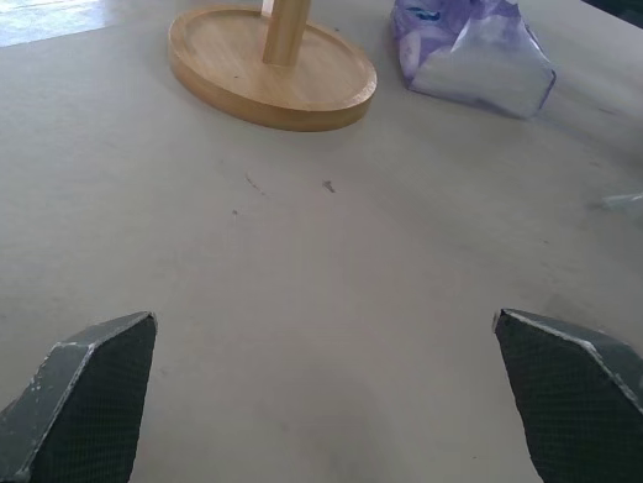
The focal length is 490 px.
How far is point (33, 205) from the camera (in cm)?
16.5
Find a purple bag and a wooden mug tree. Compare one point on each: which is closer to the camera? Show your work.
Purple bag: pixel (464, 50), depth ≈ 29.0 cm
Wooden mug tree: pixel (275, 71), depth ≈ 26.3 cm
Depths: 26.3 < 29.0
Answer: wooden mug tree
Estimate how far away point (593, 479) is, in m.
0.07
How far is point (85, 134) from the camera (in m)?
0.20
